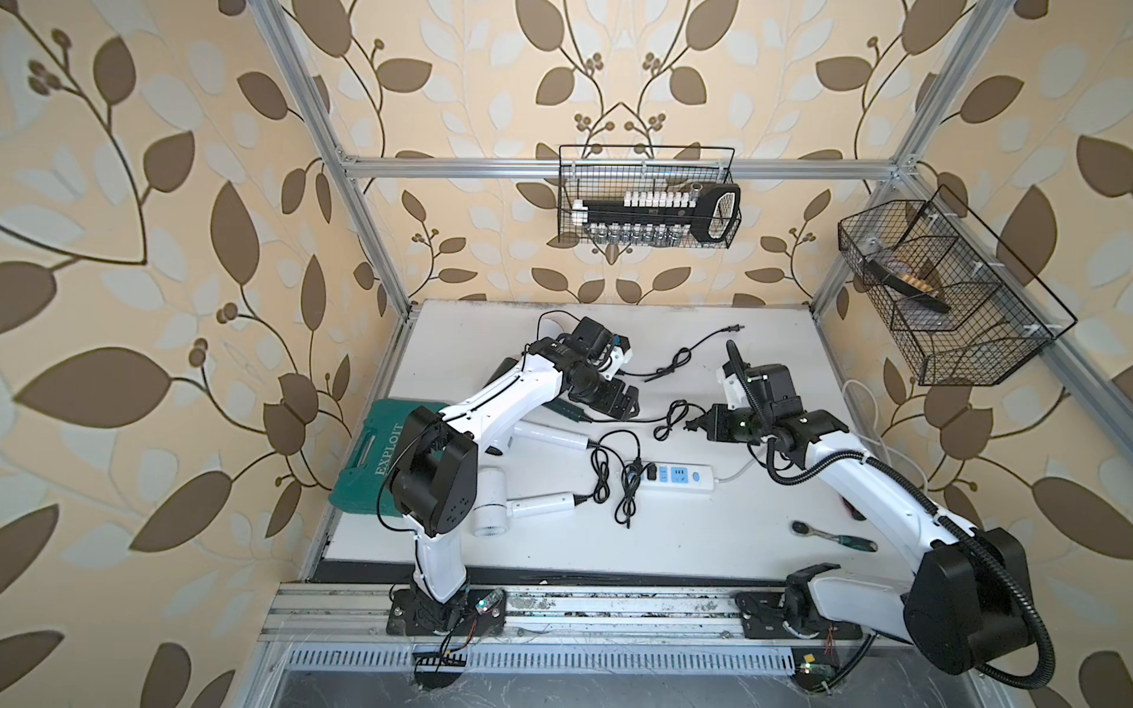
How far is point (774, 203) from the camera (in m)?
0.997
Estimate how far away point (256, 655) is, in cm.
72.5
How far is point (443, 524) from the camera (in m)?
0.490
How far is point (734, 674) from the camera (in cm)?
69.9
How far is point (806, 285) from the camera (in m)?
1.205
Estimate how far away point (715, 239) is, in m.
0.903
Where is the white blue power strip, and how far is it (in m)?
(682, 477), 0.887 m
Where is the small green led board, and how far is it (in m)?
(494, 597), 0.760 m
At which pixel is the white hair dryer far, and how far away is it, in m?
(683, 356), 1.112 m
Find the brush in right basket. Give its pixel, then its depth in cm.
(929, 295), 76.7 cm
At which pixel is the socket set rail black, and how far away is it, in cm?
(709, 210), 85.2 cm
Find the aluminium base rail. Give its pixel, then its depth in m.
(297, 612), 0.771 m
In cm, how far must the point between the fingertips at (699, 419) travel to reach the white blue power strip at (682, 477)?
12.8
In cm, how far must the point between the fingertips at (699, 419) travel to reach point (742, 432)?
14.0
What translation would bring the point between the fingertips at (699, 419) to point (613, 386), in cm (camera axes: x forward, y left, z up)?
-7.8, 17.5, 7.2
